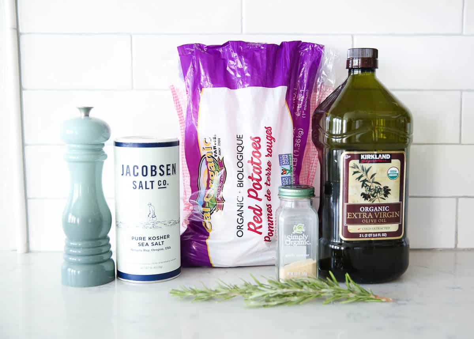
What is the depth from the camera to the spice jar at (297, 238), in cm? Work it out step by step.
Edges: (297, 184), (296, 277)
Real size across the view ≈ 14.5 cm
Size in the image = √((297 - 296)² + (277 - 184)²) = 93 px
Focal length ≈ 450 px
Depth = focal length × real size / size in the image = 450 × 14.5 / 93 = 70.2 cm
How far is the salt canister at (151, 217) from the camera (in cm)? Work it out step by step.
Edges: (146, 136), (147, 281)
Real size across the view ≈ 22.9 cm
Size in the image = √((147 - 146)² + (281 - 136)²) = 145 px
Depth = focal length × real size / size in the image = 450 × 22.9 / 145 = 71.1 cm
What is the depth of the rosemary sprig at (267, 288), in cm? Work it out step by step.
Edges: (172, 295), (363, 287)
Real size across the view ≈ 27.3 cm
Size in the image = √((363 - 172)² + (295 - 287)²) = 191 px
Depth = focal length × real size / size in the image = 450 × 27.3 / 191 = 64.3 cm
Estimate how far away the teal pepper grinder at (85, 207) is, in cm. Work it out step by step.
Edges: (87, 106), (88, 286)
Real size across the view ≈ 28.7 cm
Size in the image = √((88 - 87)² + (286 - 106)²) = 180 px
Depth = focal length × real size / size in the image = 450 × 28.7 / 180 = 71.8 cm
